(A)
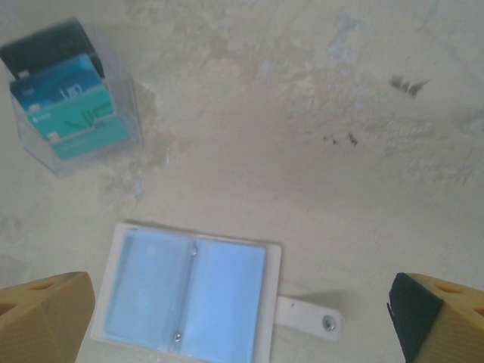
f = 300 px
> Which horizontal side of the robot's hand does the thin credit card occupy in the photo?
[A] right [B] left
B
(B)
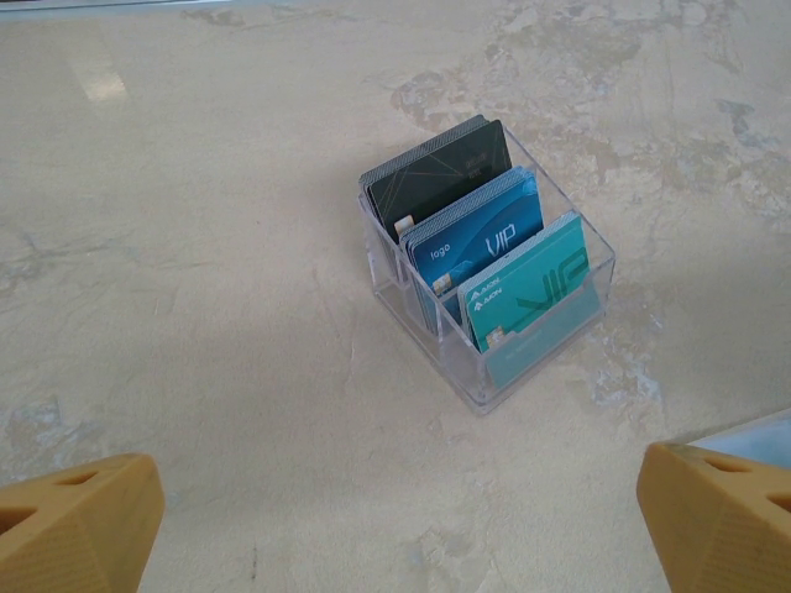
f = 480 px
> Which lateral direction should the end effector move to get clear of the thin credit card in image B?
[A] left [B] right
A
